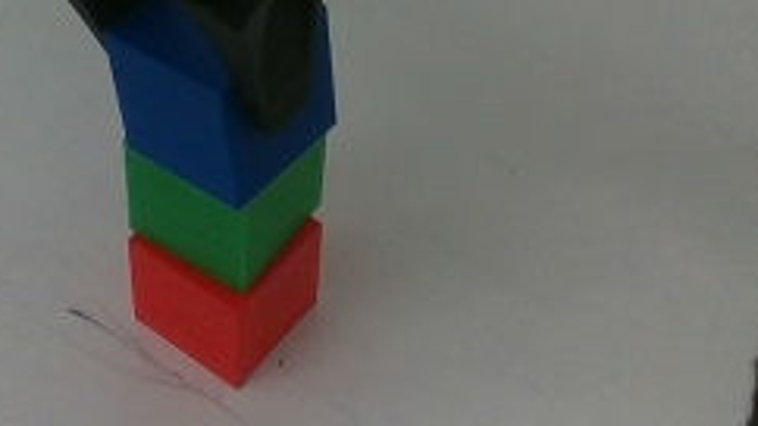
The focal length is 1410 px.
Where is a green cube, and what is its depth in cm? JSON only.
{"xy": [223, 239], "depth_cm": 45.8}
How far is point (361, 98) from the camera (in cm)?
61.6
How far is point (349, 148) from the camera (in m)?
0.596
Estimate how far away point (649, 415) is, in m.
0.509
